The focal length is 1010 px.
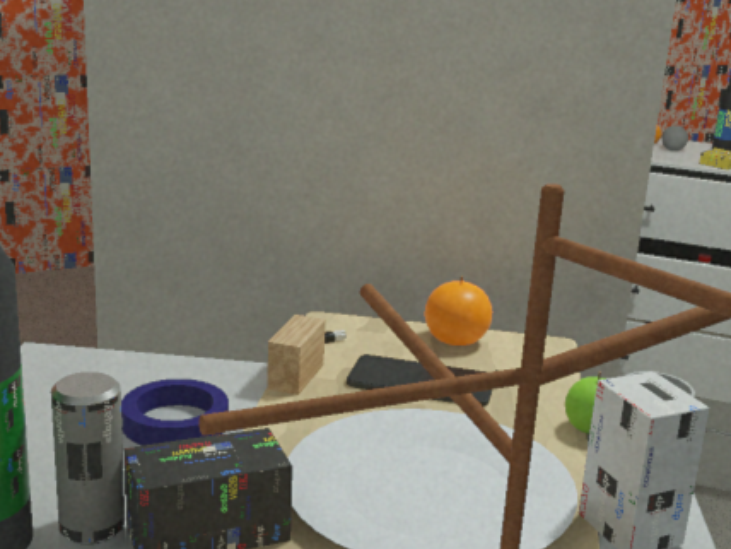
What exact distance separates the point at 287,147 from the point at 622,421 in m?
0.680

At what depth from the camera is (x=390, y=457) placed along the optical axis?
0.972m

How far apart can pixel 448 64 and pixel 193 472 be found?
0.701 metres

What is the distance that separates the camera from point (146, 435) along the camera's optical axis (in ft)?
3.199

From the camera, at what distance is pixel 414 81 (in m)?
1.314

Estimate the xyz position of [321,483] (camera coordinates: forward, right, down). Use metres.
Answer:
(0.912, -0.039, 0.187)

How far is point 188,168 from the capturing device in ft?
4.534

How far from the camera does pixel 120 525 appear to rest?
84.1cm

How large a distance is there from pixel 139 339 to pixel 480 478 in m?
0.694

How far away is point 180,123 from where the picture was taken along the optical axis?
53.62 inches

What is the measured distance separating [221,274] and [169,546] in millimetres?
666

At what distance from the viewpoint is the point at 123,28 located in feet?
4.348

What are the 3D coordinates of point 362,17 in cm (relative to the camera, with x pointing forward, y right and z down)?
(129.3, -0.3, -32.7)

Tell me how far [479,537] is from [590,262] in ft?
1.477

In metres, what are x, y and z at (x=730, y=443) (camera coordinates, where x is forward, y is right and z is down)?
(2.621, 0.950, 0.440)

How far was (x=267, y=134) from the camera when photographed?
135.6 centimetres

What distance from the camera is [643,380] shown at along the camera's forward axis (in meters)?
0.862
